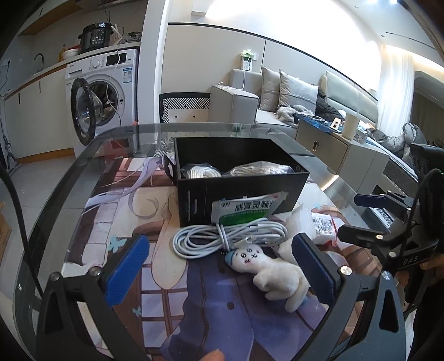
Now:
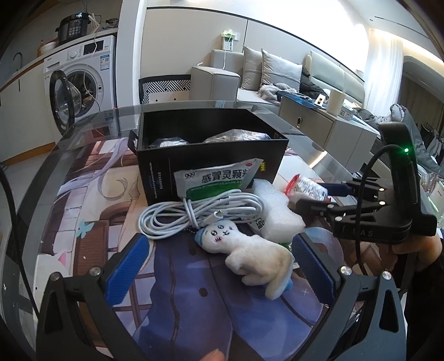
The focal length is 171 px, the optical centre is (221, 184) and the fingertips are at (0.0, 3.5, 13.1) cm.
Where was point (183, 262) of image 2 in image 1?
[213, 279]
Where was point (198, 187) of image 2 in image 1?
[231, 214]
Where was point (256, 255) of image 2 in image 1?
[280, 274]
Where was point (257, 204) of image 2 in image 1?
[282, 232]
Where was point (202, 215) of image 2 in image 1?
[232, 239]
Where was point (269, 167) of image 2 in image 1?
[291, 197]
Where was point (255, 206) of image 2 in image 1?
[280, 234]
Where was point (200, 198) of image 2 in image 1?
[232, 224]
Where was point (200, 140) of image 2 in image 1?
[228, 168]
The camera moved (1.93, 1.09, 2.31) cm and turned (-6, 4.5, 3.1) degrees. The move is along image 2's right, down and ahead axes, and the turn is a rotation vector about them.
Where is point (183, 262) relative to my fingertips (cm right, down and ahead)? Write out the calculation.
Same point in image 1: (213, 279)
Lens distortion: too large to triangulate
Depth by eye ≈ 14.3 cm
Right of the camera ≈ -3.5 cm
Down from the camera ≈ 7.1 cm
From the fingertips = (right, down, depth) − fingertips = (-3.5, 7.1, 14.3) − (0.0, 3.5, 13.1) = (-3.5, 3.6, 1.2) cm
Would the fingertips close on that exact spot? no
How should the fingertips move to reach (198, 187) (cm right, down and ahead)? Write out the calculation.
Same point in image 1: (231, 214)
Lens distortion: small
Corrected for the turn = (231, 214) rotated by (6, -4.5, -3.1) degrees = (219, 196)
Parallax in x = 219 − 198 = 21 px
Pixels from centre = 219 − 221 = -2 px
Depth = (focal length × move right − pixels from centre × move ahead) ÷ parallax = (171 × 1.93 − (-2) × 2.31) ÷ 21 = (330.03 − (-4.62)) ÷ 21 = 334.65 ÷ 21 = 15.9 cm
Right of the camera = (x − centre x) × depth ÷ focal length = (198 − 221) × 15.9 ÷ 171 = -2.1 cm
Down from the camera = (y − centre y) × depth ÷ focal length = (187 − 184) × 15.9 ÷ 171 = 0.3 cm
From the fingertips = (right, down, depth) − fingertips = (-2.1, 0.3, 15.9) − (0.0, 3.5, 13.1) = (-2.1, -3.2, 2.8) cm
Would the fingertips close on that exact spot? no
